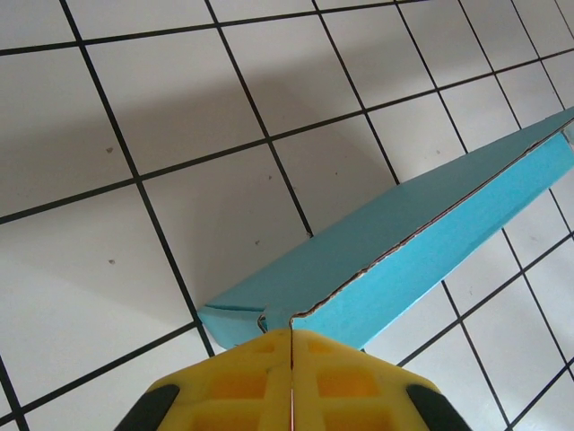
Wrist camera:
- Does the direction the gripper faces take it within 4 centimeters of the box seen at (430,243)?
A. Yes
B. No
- B
